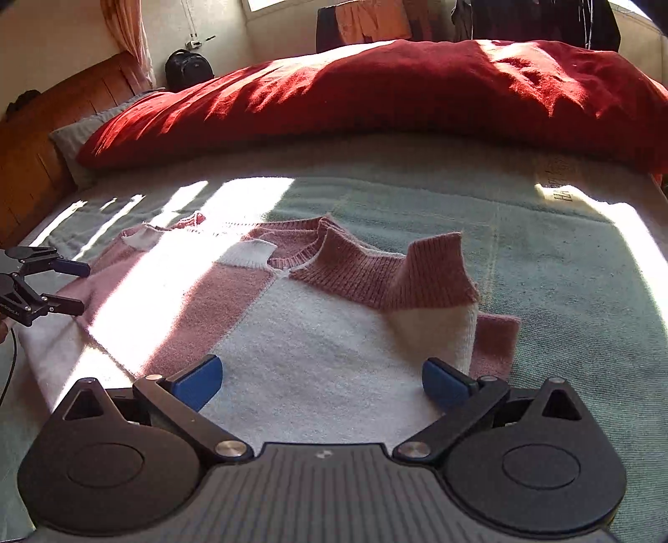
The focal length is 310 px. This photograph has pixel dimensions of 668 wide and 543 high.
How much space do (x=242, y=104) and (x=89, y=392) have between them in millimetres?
588

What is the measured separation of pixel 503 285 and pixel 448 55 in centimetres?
42.8

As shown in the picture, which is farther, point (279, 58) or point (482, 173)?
point (279, 58)

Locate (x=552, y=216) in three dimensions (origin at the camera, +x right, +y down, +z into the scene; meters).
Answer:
(0.227, -0.070, 0.240)

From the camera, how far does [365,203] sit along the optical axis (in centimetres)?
31.0

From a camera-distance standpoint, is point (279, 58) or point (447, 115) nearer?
point (447, 115)

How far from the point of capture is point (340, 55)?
1.594 ft

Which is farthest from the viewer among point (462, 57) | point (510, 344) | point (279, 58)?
point (279, 58)

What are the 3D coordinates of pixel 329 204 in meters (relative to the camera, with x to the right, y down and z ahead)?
(0.007, -0.087, 0.322)

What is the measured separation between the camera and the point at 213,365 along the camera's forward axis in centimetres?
12.2

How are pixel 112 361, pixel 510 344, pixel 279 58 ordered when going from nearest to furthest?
pixel 510 344, pixel 112 361, pixel 279 58

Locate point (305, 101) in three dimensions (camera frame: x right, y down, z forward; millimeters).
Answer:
(-29, -301, 441)

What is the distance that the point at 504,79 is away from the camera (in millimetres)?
315

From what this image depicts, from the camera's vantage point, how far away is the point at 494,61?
345 mm

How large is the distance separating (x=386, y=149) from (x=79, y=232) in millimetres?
682

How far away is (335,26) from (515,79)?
139.1 cm

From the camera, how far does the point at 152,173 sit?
0.674 metres

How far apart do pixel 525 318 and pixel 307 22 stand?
2.467 meters

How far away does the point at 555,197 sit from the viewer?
0.259m

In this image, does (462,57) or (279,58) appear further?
(279,58)

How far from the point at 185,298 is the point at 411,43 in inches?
24.60

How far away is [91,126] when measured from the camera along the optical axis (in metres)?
0.996

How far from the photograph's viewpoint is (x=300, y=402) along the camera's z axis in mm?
156
